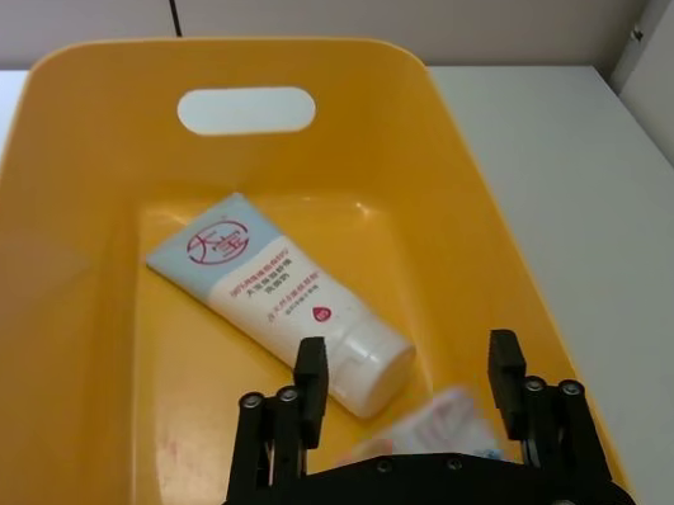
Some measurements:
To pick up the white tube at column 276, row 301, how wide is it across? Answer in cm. 5.4
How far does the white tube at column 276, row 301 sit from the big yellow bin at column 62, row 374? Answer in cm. 10.2
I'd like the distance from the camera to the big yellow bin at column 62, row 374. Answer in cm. 21.0
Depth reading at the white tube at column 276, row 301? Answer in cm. 27.0
